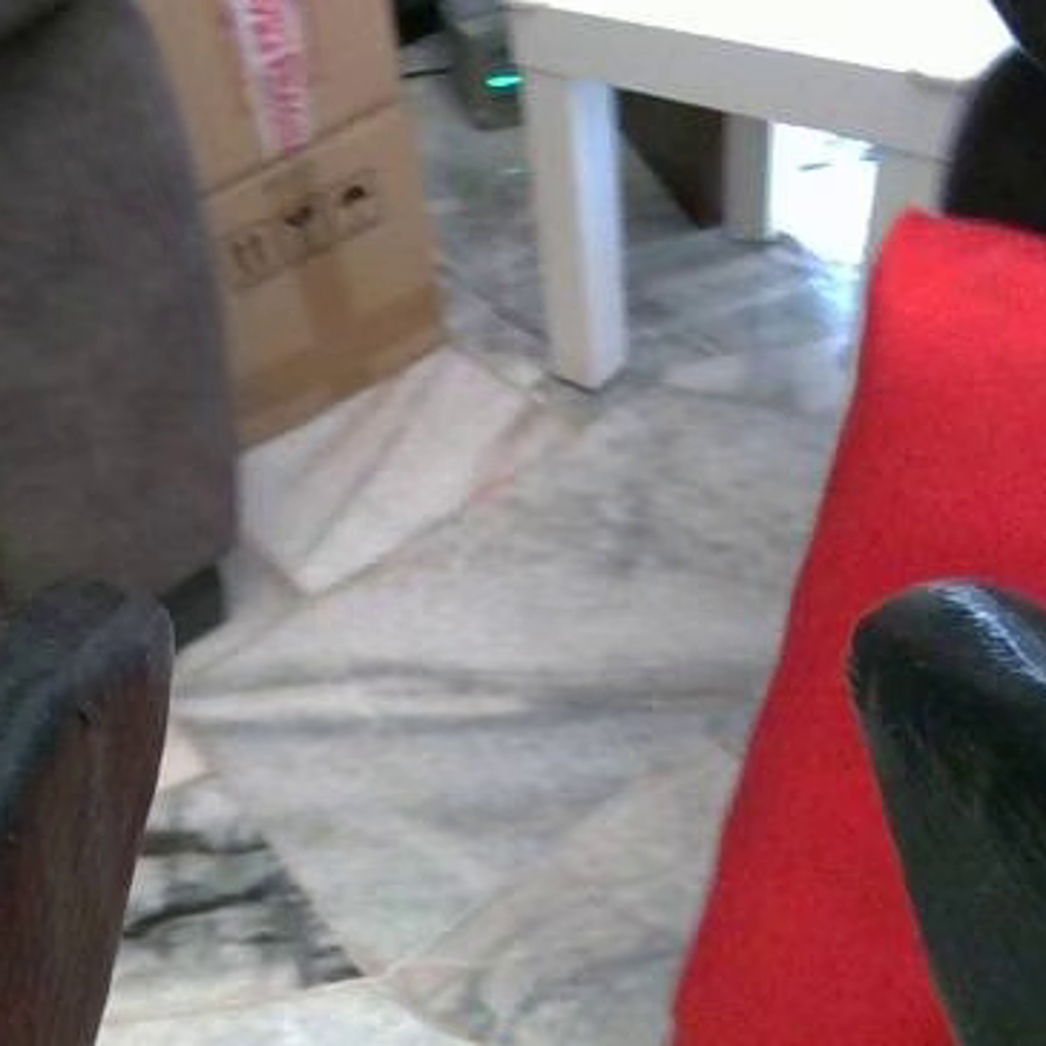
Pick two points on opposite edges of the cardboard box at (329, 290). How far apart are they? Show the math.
True span ≈ 22.4 cm
Opposite edges: (309, 148), (345, 395)
Apparent span = √((345 - 309)² + (395 - 148)²) = 250 px
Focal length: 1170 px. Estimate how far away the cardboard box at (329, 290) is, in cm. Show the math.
Depth = focal length · true span / apparent span = 1170 · 22.4 / 250 = 104.8 cm
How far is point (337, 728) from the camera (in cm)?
82.9
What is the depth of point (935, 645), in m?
0.089
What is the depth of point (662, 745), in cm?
78.1
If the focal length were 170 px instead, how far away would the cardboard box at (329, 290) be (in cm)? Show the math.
Depth = focal length · true span / apparent span = 170 · 22.4 / 250 = 15.2 cm
